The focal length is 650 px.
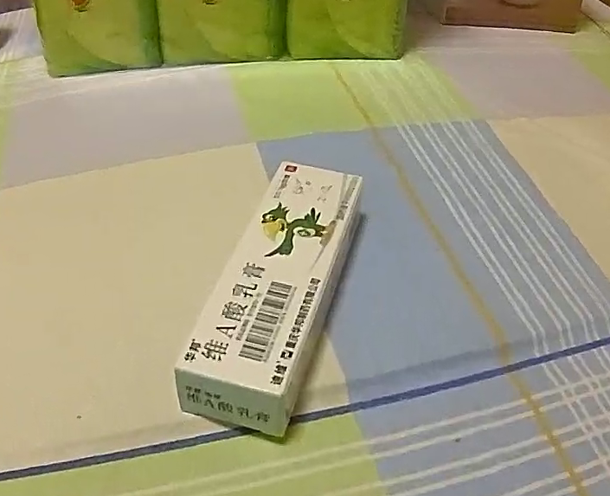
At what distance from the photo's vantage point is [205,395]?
213 mm

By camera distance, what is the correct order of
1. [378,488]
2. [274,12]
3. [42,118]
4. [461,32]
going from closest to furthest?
1. [378,488]
2. [42,118]
3. [274,12]
4. [461,32]

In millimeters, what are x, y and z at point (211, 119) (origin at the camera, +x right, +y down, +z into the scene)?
(-54, -77, 373)

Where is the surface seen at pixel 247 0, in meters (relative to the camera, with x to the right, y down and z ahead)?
(-0.036, -0.163, 0.400)

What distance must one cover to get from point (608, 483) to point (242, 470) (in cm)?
13.6

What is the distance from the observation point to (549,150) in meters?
0.375

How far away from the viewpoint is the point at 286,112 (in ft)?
1.250

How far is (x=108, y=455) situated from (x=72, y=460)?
0.53 inches

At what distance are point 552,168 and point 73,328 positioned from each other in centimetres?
27.5

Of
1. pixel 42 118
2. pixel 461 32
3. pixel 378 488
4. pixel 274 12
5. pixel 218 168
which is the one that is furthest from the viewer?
pixel 461 32

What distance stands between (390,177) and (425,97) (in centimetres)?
10.0

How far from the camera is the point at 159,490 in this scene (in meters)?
0.201

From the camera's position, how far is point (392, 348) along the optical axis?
0.253m

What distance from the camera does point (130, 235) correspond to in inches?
11.56

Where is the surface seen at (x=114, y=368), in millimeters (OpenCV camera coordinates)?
(-73, 45, 237)

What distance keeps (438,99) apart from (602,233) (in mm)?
142

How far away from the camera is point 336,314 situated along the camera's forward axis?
264 millimetres

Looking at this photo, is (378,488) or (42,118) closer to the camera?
(378,488)

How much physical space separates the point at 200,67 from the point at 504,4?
0.856ft

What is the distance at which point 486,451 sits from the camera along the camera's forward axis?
220mm

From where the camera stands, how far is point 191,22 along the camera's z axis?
1.327 ft

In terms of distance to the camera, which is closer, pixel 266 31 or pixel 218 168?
pixel 218 168

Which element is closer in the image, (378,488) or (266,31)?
(378,488)
